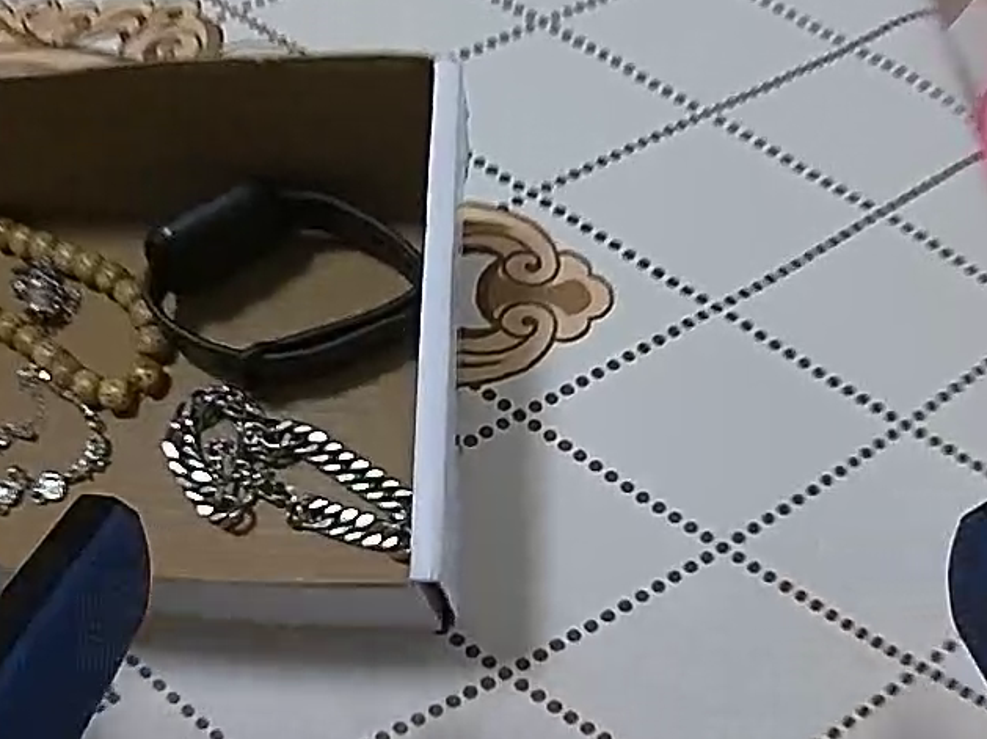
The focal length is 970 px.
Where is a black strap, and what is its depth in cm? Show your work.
Location: (236, 229)
Edges: (255, 180), (318, 374)
Size in pixels = sqrt((318 - 255)**2 + (374 - 180)**2) = 204 px
Actual size ~ 5.2 cm
Depth = focal length * actual size / size in pixels = 970 * 5.2 / 204 = 24.7 cm
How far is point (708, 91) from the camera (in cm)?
30.7
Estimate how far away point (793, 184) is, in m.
0.290
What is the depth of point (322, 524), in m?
0.231
